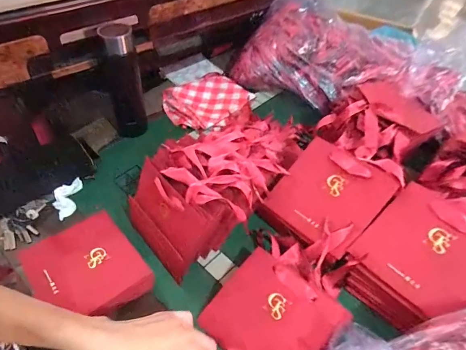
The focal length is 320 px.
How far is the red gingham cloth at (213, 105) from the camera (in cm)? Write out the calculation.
Opposite edges: (167, 117), (246, 89)
True span ≈ 19.1 cm
Span in the image = √((246 - 167)² + (117 - 89)²) = 84 px
Depth = focal length × true span / span in the image = 320 × 19.1 / 84 = 72.8 cm
